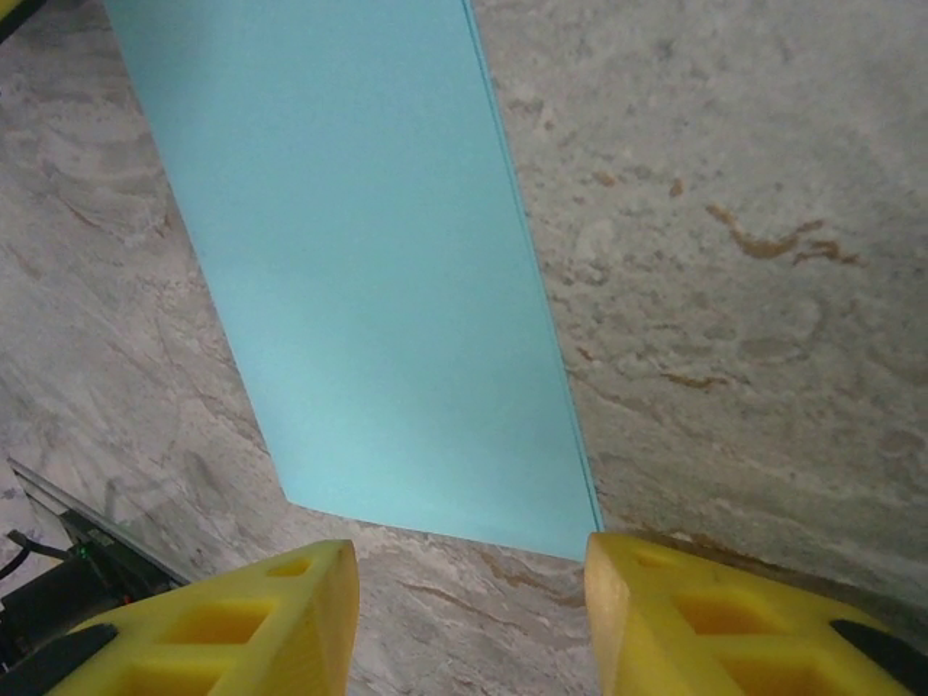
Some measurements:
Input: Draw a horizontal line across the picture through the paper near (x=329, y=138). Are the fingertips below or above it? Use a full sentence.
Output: In the picture, the fingertips are below the paper near (x=329, y=138).
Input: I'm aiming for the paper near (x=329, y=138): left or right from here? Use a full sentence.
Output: To grasp the paper, the jaws have to slide left.
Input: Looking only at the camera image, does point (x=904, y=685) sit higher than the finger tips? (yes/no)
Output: No.
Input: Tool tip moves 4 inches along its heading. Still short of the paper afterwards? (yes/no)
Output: no
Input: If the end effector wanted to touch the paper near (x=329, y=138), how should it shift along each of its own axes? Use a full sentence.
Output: Measured from the fingertips in the gripper's frame, the paper near (x=329, y=138) lies 1.0 inches to the left, 2.5 inches up and 1.6 inches forward.
